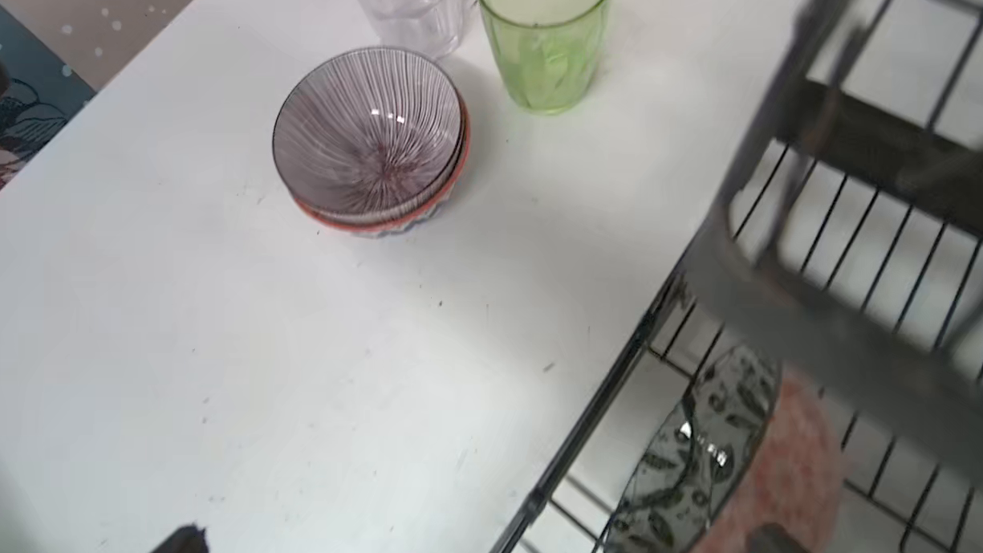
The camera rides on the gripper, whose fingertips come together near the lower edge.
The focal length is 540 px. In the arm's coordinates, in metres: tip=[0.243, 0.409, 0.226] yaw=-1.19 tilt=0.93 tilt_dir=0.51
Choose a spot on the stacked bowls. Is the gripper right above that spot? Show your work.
Stacked bowls: at (368, 133)
Where the gripper would land: (541, 533)
Offset right in the image ~ -0.101 m
Offset up in the image ~ 0.228 m
Image right, in the arm's axes = (cos(yaw), sin(yaw)) = (cos(-1.19), sin(-1.19)) = (0.372, -0.928)
Image up, in the arm's axes = (-sin(yaw), cos(yaw)) = (0.928, 0.372)
Move = offset right * image right + offset up * image up = -0.101 * (0.372, -0.928) + 0.228 * (0.928, 0.372) = (0.174, 0.179) m
Target = tip + move = (0.243, 0.409) + (0.174, 0.179) = (0.417, 0.588) m
Distance to move = sqrt(0.174**2 + 0.179**2) = 0.250 m
Lined up (within 0.02 m)? 0.250 >= 0.02, so no
